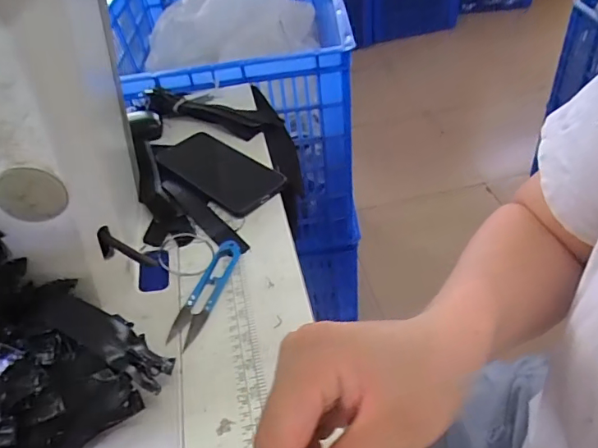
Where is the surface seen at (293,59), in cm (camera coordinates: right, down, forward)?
(-0.8, -25.6, 75.4)

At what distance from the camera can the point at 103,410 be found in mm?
323

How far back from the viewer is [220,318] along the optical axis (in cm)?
42.4

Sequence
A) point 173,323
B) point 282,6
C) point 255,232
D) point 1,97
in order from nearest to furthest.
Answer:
point 1,97 < point 173,323 < point 255,232 < point 282,6

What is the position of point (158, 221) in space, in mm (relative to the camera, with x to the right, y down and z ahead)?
(-151, -2, 515)

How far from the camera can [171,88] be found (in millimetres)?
772

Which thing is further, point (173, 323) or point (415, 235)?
point (415, 235)

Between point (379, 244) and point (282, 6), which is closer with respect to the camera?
point (282, 6)

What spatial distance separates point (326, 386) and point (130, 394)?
0.20m

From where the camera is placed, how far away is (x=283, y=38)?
1.17 meters

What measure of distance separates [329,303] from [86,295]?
2.587ft

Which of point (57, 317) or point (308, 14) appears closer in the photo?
point (57, 317)

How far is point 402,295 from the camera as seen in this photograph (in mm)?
1580

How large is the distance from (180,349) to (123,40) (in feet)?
3.45

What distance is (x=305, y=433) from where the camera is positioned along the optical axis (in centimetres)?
18.5

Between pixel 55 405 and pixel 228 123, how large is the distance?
17.09 inches

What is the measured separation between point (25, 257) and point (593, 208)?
407 millimetres

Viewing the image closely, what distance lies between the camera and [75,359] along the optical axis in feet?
1.09

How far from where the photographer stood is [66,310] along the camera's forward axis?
0.36 meters

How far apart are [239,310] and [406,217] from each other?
1.32 m

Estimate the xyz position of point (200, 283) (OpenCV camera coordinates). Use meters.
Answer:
(-0.093, 0.056, 0.454)

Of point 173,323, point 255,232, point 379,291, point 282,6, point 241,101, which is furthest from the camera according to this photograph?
point 379,291

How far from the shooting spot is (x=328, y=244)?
1012 millimetres
